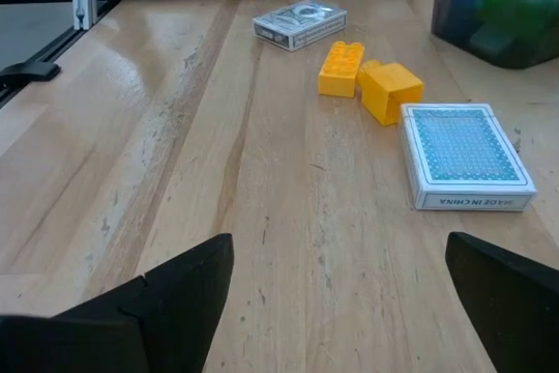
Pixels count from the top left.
Q: With y measured upward from the image's bottom edge, is the y of the teal-backed card pack at pixel <465, 166> less than the y of the yellow brick at pixel <339, 72>? Answer in JSON.
A: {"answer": "yes"}
Q: If a crop box centered on the teal-backed card pack at pixel <465, 166> were slid until it was centered on the yellow brick at pixel <339, 72>, would it slide left or right? Answer in JSON.
A: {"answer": "left"}
Q: Numbering them 1 and 2 from the left in this photo, which gets number 1, the teal-backed card pack at pixel <465, 166> or the yellow brick at pixel <339, 72>? Answer in JSON.
A: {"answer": "the yellow brick"}
